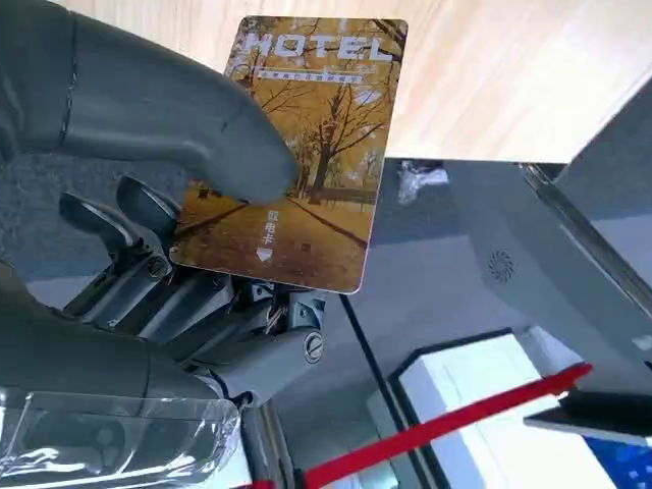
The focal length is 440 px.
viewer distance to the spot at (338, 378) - 3.40 m.
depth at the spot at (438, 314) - 3.09 m.
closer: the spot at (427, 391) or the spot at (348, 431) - The spot at (427, 391).
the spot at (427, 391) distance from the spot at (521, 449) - 0.70 m.
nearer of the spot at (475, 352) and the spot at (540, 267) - The spot at (540, 267).
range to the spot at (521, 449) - 3.10 m.
